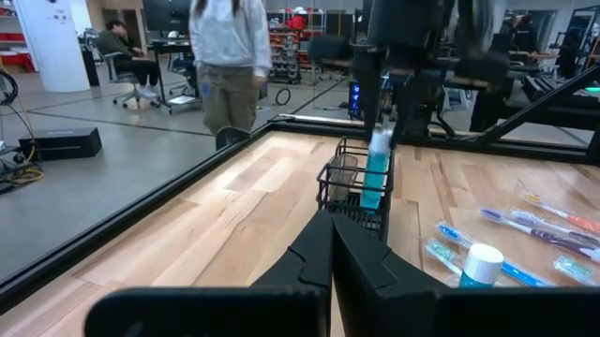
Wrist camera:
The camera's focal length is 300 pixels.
Which way should you move, and how far in each direction, so you point directly at the plastic-wrapped toothbrush seen at (519, 274)? (Unit: millimeters)
right by 245, then down by 181

Distance from the jaw tips to the plastic-wrapped toothbrush seen at (519, 274) along the approach axis? (Unit: millimeters) Digits only.
196

How far forward along the approach axis does the white-capped blue bottle seen at (378, 157) sit relative to the gripper's fingertips? (Unit: millimeters) Digits only.
237

How much do the fingers need to go left or right to get in line with the white-capped blue bottle seen at (378, 157)? (Unit: millimeters)
right by 76

